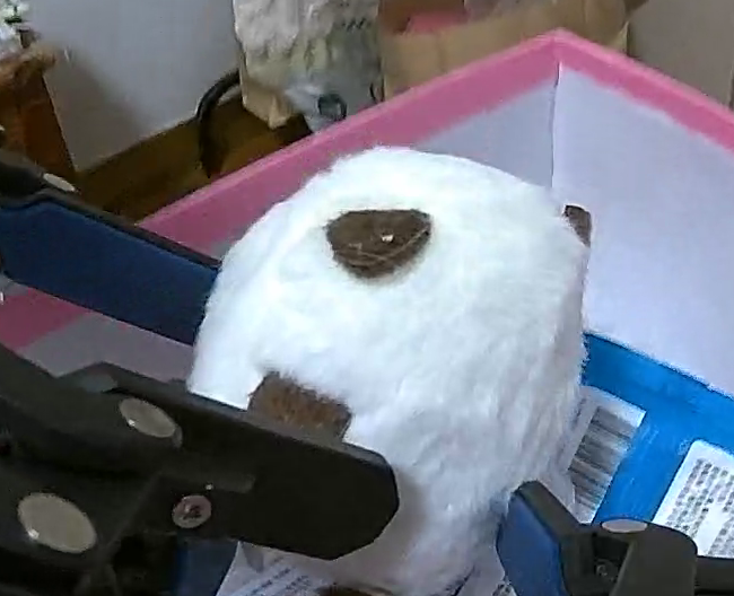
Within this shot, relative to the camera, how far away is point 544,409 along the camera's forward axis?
13.7 cm

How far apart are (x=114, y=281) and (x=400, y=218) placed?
0.210 feet

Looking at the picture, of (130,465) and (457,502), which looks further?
(457,502)

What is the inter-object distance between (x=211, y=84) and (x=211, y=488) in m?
1.487

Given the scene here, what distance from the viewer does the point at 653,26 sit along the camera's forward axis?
111.9 cm

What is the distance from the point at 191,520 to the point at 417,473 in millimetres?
43

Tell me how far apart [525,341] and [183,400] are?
0.186 feet

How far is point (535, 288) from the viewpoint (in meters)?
0.134

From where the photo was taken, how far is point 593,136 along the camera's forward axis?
0.261 metres

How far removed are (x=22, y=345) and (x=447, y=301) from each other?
11.7 centimetres

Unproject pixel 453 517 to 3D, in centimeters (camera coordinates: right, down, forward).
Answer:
(1.4, 3.6, 13.4)

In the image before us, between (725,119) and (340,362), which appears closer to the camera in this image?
(340,362)

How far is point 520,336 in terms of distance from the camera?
0.132 m

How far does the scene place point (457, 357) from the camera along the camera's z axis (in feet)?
0.422

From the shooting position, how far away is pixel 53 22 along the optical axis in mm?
1254

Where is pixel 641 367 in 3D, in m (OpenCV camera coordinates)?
(0.072, 0.018, 0.213)

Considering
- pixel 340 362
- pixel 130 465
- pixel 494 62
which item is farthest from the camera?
pixel 494 62

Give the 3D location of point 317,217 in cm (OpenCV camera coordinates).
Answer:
(-0.8, -1.3, 13.8)

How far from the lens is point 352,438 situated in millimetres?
128

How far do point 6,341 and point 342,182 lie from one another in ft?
0.325

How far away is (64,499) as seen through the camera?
0.077 metres

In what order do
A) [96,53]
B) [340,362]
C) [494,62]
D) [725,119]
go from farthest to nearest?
1. [96,53]
2. [494,62]
3. [725,119]
4. [340,362]

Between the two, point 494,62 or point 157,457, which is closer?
point 157,457
